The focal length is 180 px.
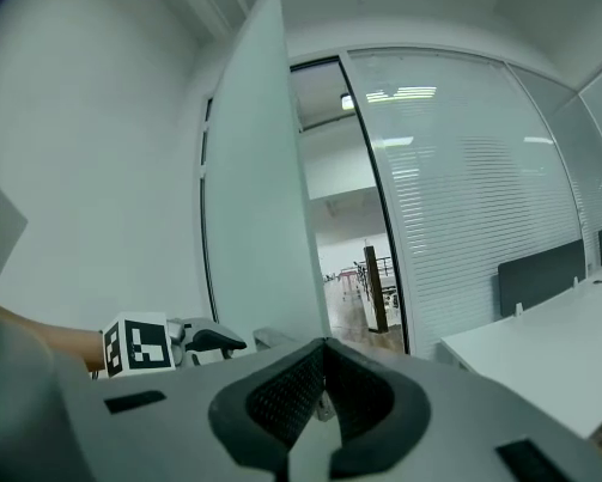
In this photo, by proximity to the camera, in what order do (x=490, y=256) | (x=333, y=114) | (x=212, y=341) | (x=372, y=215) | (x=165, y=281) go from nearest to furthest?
(x=212, y=341), (x=490, y=256), (x=165, y=281), (x=333, y=114), (x=372, y=215)

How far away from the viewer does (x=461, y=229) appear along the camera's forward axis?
57.8 cm

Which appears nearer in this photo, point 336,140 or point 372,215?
point 336,140

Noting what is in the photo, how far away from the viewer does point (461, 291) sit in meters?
0.55

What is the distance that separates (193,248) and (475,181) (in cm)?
140.4

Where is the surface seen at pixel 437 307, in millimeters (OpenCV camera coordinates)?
(542, 270, 574)

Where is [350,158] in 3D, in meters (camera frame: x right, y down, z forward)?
(0.711, -1.253, 2.525)

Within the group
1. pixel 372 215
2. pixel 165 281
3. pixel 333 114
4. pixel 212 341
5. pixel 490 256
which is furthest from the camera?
pixel 372 215

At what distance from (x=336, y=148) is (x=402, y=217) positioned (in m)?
2.37

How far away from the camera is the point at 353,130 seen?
2546 mm

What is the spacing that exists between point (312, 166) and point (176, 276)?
7.791 ft

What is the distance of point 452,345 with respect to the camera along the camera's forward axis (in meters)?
0.47

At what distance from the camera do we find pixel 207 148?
3.244 feet

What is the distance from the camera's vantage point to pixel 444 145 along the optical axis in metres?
0.62

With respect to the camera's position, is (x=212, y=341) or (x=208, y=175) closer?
(x=212, y=341)

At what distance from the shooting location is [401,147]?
2.213 ft

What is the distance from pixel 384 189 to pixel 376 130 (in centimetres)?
29.7

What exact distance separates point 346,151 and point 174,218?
2460 mm

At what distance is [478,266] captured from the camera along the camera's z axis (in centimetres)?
54.2

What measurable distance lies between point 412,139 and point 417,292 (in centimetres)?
67.5

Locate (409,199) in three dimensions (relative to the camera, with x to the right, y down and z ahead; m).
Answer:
(0.439, -0.177, 0.648)

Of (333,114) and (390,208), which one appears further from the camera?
(333,114)

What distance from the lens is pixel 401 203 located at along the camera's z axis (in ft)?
2.14
